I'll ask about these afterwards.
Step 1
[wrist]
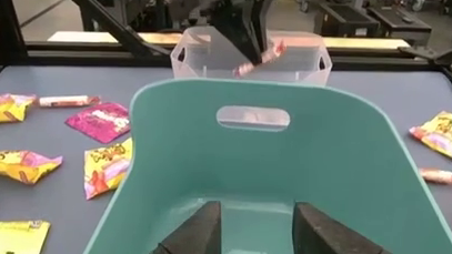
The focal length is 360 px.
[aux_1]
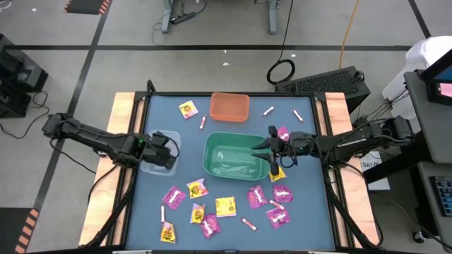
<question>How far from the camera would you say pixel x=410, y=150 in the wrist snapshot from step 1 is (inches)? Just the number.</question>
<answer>16.8</answer>
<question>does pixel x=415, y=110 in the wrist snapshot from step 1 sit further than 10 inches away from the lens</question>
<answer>yes</answer>
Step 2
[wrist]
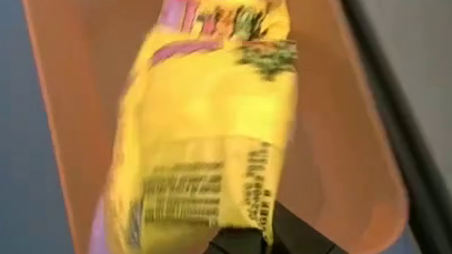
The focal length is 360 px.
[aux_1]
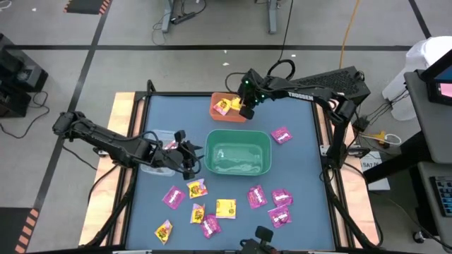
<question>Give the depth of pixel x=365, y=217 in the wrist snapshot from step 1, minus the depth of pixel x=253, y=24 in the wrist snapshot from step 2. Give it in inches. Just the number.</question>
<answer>2.2</answer>
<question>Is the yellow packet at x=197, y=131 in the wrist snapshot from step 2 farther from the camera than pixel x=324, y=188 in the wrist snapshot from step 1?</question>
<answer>no</answer>
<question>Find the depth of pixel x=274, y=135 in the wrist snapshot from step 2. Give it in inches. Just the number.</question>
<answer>3.6</answer>
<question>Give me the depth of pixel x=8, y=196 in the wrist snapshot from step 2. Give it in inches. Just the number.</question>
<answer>7.5</answer>
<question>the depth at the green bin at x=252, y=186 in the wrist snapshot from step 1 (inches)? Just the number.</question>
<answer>12.8</answer>
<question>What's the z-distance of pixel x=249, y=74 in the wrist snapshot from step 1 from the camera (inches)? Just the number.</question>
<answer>23.0</answer>
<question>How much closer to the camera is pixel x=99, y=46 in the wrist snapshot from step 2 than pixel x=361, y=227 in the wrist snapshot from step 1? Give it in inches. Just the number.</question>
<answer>2.1</answer>
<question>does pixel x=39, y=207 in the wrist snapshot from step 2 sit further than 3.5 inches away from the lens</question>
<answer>yes</answer>
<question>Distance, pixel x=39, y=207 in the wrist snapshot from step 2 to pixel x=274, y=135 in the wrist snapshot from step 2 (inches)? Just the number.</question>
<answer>6.1</answer>
